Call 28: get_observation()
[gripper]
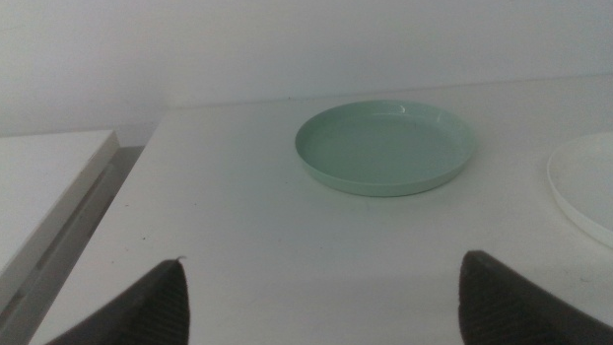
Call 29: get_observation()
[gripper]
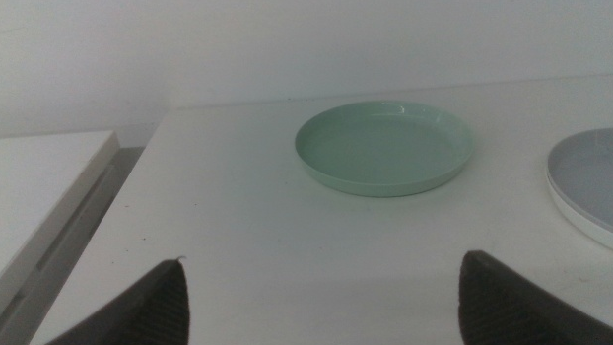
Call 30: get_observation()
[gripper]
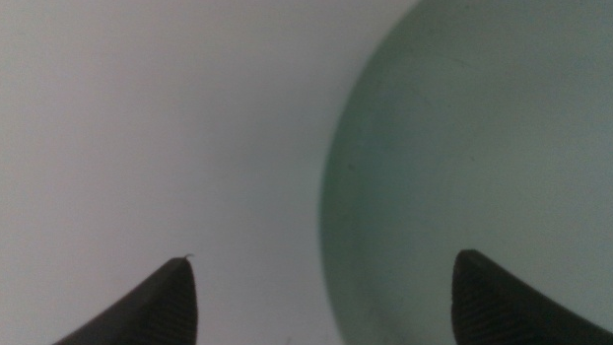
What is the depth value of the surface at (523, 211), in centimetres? 17.5 centimeters
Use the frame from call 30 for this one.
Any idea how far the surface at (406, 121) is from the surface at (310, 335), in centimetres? 9.1 centimeters
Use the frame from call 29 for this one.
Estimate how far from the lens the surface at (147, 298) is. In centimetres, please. 9.3 centimeters
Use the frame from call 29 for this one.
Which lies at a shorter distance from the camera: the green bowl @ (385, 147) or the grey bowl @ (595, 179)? the grey bowl
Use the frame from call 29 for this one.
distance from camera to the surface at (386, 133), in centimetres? 50.8 centimeters
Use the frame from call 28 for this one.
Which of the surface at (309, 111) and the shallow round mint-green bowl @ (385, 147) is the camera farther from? the surface at (309, 111)
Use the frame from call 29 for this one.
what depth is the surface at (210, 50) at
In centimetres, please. 59.0 centimeters
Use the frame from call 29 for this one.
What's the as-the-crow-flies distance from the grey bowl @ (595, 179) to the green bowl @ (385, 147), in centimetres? 19.5 centimeters
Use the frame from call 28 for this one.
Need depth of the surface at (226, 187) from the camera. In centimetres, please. 44.3 centimeters
